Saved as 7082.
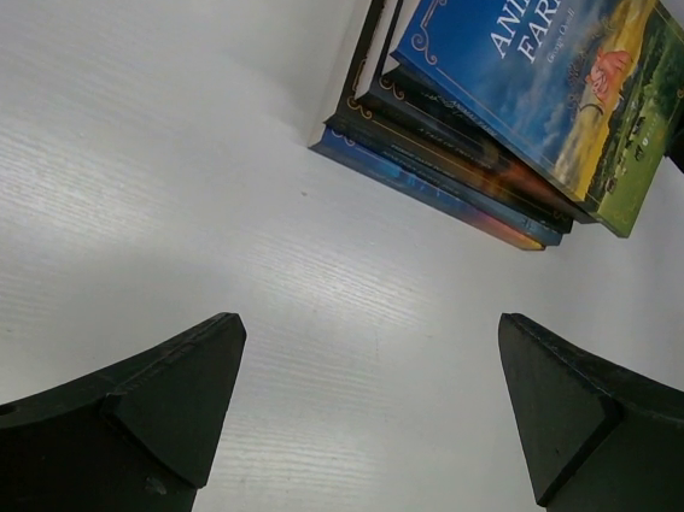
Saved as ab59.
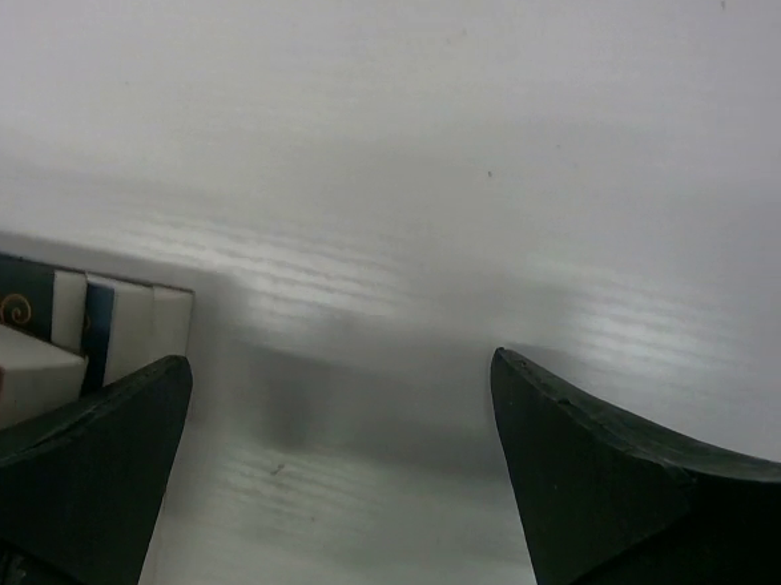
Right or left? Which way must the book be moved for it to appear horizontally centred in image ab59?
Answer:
Right.
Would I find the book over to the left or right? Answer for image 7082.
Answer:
Right.
